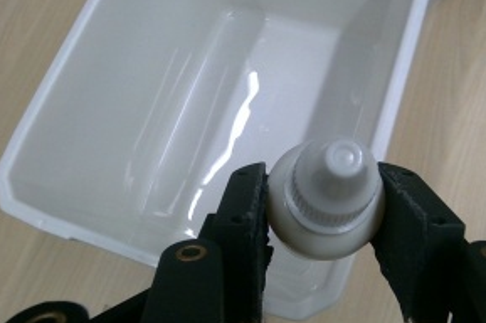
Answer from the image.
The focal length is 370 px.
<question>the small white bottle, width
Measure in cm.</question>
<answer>3.0 cm.</answer>
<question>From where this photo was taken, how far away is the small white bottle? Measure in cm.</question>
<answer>8.2 cm.</answer>
